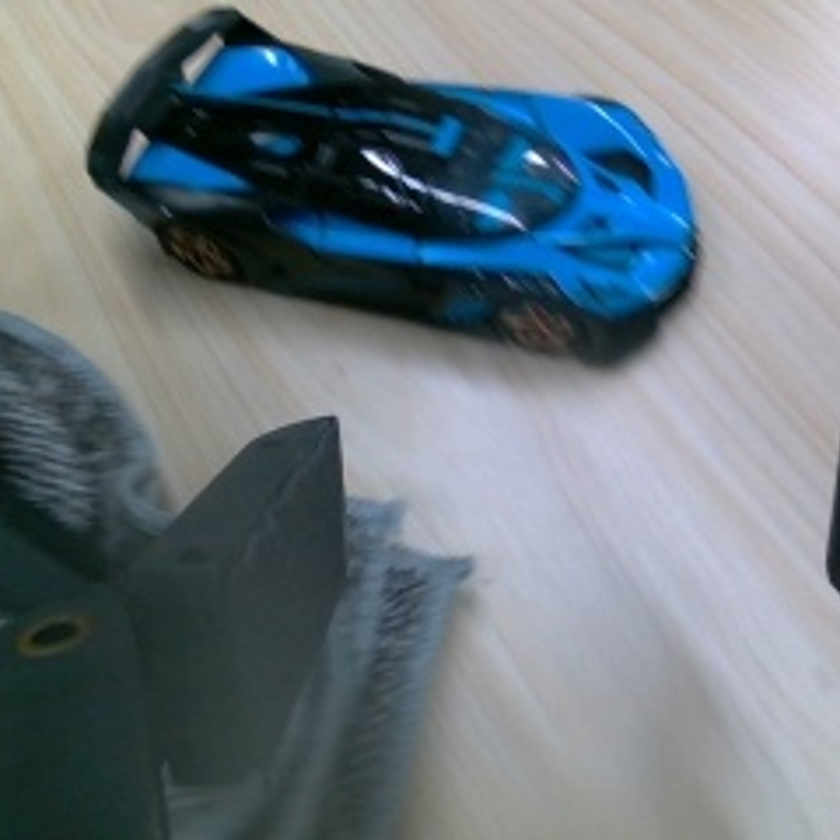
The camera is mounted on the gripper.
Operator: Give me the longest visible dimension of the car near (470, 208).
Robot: 15.1 cm
